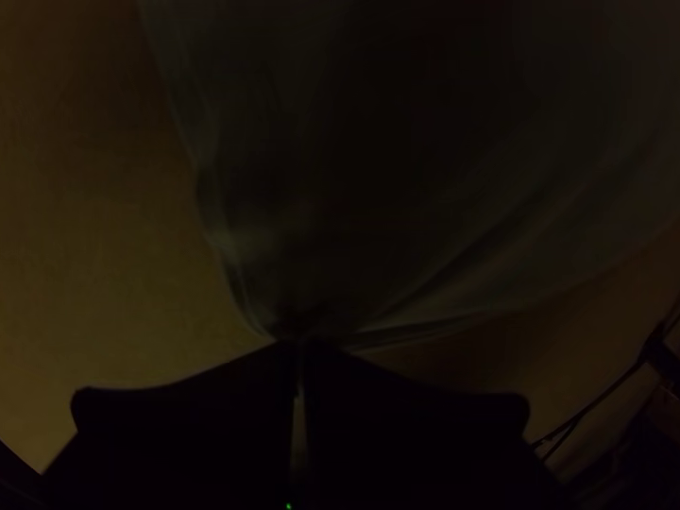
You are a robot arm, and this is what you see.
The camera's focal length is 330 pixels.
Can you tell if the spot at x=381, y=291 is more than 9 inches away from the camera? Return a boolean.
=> False
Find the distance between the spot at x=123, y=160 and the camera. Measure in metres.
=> 0.078 metres.
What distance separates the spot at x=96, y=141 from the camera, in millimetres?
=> 74 millimetres.
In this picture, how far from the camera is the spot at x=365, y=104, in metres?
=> 0.088 metres.
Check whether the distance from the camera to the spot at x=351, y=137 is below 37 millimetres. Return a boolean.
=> False
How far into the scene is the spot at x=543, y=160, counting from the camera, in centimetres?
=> 10.6 centimetres.
